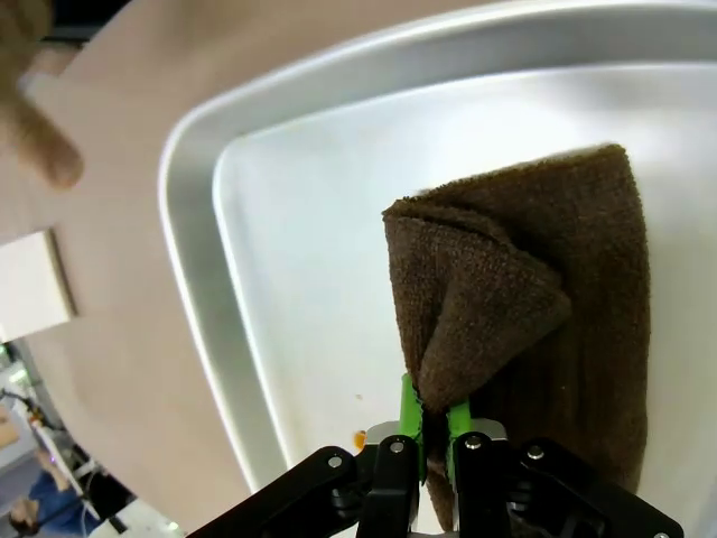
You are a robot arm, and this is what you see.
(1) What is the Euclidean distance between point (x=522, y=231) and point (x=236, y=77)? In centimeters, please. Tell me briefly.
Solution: A straight line from point (x=522, y=231) to point (x=236, y=77) would be 14.7 cm long.
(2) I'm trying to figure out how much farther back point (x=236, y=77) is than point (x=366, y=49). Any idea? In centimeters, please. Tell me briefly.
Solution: Depth-wise, point (x=236, y=77) exceeds point (x=366, y=49) by 5.5 cm.
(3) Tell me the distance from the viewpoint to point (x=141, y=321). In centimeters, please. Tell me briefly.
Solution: The range from the camera to point (x=141, y=321) is 29.4 cm.
